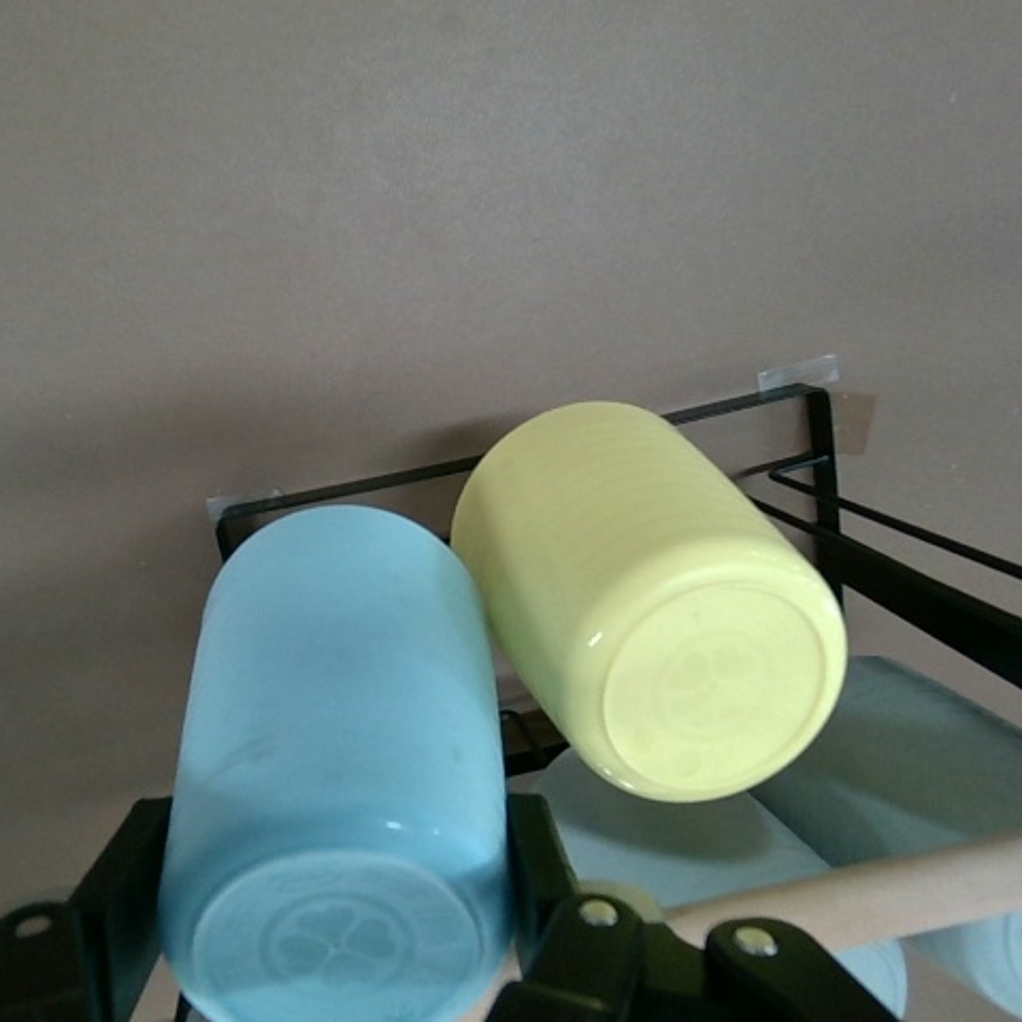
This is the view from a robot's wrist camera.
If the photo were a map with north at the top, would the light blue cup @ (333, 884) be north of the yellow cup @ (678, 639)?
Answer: no
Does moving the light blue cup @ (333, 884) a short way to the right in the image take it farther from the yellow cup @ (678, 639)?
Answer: no
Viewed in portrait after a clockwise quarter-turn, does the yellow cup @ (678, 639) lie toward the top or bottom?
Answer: bottom
